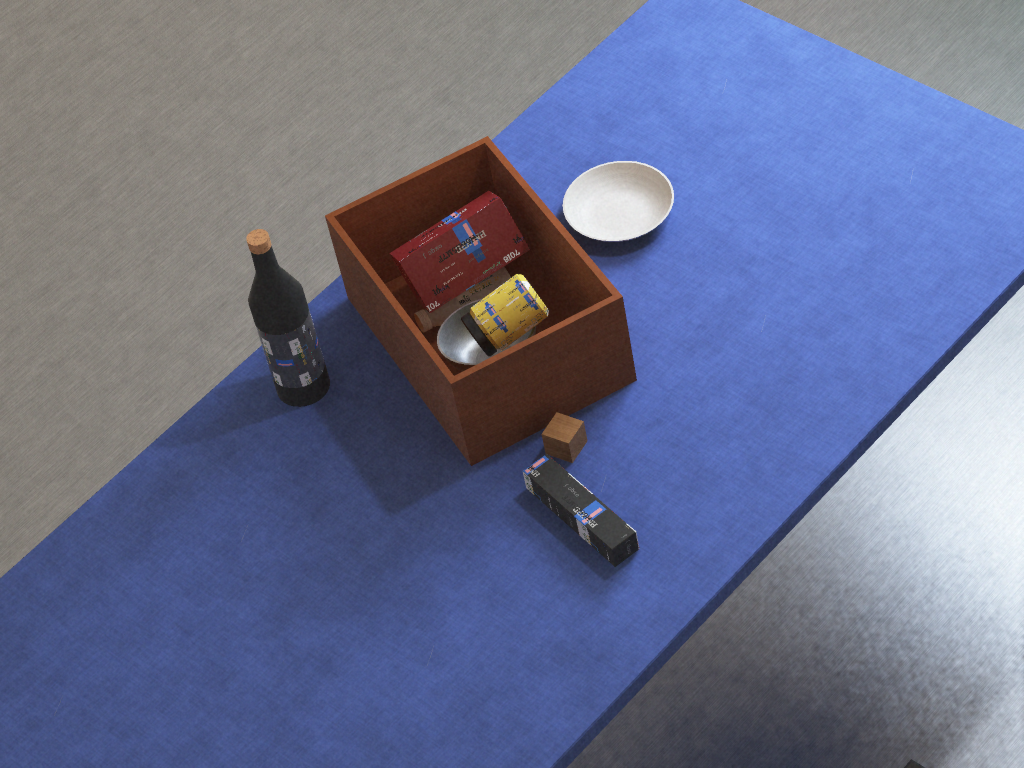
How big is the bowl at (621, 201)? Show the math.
Physical span ≈ 15.9 cm
Edges: (563, 201), (673, 201)
Span in the image = 673 - 563 = 110 px
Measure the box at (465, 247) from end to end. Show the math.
Physical span ≈ 17.0 cm
Edges: (408, 284), (512, 218)
Span in the image = √((512 - 408)² + (284 - 218)²) = 123 px
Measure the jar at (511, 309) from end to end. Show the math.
Physical span ≈ 10.1 cm
Edges: (474, 337), (535, 292)
Span in the image = √((535 - 474)² + (337 - 292)²) = 76 px
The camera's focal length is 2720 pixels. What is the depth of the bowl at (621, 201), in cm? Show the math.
Depth = focal length · physical span / span in the image = 2720 · 15.9 / 110 = 393.2 cm
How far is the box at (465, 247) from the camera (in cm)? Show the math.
Depth = focal length · physical span / span in the image = 2720 · 17.0 / 123 = 375.9 cm
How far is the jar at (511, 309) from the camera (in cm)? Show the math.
Depth = focal length · physical span / span in the image = 2720 · 10.1 / 76 = 361.5 cm
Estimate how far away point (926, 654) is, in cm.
410.9
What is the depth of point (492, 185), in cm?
388.5
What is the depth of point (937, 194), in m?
3.87
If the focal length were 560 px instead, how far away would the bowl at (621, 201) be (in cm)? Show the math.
Depth = focal length · physical span / span in the image = 560 · 15.9 / 110 = 80.9 cm
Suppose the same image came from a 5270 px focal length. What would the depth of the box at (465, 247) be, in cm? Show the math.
Depth = focal length · physical span / span in the image = 5270 · 17.0 / 123 = 728.4 cm
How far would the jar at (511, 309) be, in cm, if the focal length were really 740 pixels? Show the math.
Depth = focal length · physical span / span in the image = 740 · 10.1 / 76 = 98.3 cm
